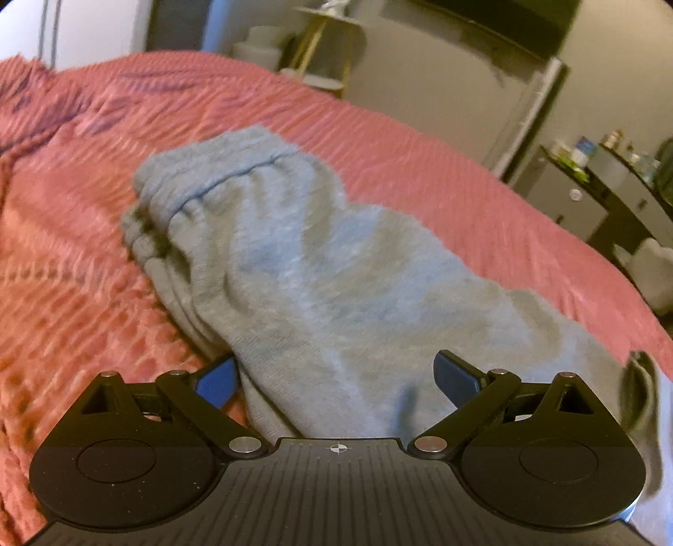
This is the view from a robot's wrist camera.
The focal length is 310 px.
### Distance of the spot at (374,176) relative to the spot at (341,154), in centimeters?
5.6 centimeters.

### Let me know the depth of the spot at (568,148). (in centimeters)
130.7 centimeters.

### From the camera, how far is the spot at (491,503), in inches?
1.6 inches.

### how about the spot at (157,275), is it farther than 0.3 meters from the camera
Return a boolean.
False

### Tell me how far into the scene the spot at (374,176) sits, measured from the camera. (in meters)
0.370 meters.

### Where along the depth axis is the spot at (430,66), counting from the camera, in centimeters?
149.9 centimeters.

